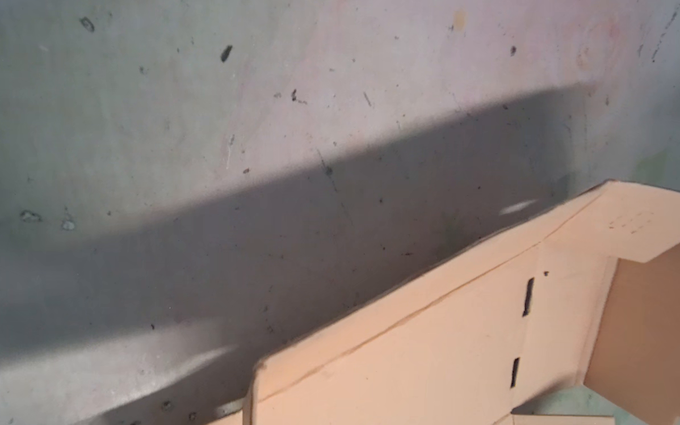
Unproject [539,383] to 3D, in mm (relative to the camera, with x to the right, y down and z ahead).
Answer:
(107, 91, 235)

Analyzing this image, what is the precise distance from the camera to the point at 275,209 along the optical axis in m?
0.130

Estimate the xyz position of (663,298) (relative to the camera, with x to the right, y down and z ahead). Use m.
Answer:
(0.157, 0.043, 0.233)

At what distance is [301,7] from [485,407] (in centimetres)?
19.4

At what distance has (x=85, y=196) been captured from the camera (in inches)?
3.71

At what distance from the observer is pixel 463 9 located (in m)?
0.167

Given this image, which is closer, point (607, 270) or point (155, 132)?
point (155, 132)

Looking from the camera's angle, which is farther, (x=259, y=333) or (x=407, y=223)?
(x=407, y=223)

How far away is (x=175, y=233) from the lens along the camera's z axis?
0.110 metres

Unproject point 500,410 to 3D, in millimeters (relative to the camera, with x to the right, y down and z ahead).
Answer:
(83, 100, 219)

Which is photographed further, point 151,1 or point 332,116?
point 332,116

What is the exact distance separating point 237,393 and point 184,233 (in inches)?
2.37

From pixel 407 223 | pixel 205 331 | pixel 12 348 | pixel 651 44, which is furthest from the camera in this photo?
pixel 651 44

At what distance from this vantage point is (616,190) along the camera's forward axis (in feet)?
0.616

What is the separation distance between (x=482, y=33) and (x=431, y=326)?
111 mm

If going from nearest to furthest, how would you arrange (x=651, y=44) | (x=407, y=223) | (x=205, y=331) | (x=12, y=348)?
(x=12, y=348), (x=205, y=331), (x=407, y=223), (x=651, y=44)

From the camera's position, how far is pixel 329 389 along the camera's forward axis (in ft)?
0.473

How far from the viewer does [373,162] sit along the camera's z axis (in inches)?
5.99

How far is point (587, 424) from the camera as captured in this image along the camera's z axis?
0.240 m

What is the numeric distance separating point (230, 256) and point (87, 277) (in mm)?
44

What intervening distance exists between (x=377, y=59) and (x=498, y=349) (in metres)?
0.144

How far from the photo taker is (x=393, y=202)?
16.1 centimetres

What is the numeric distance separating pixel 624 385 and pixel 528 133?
5.89 inches
